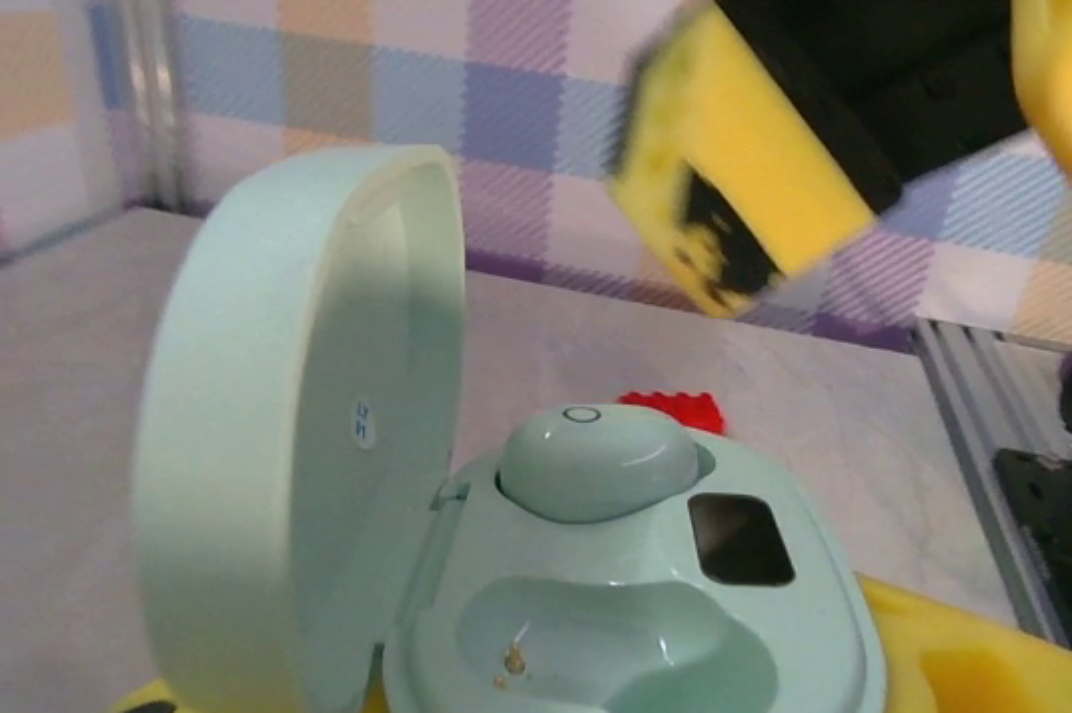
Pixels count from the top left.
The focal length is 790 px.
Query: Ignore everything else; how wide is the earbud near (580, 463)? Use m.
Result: 0.021 m
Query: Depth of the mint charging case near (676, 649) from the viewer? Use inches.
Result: 2.5 in
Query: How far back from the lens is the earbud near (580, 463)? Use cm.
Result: 8.3 cm
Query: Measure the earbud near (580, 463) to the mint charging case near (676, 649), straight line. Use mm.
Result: 24 mm
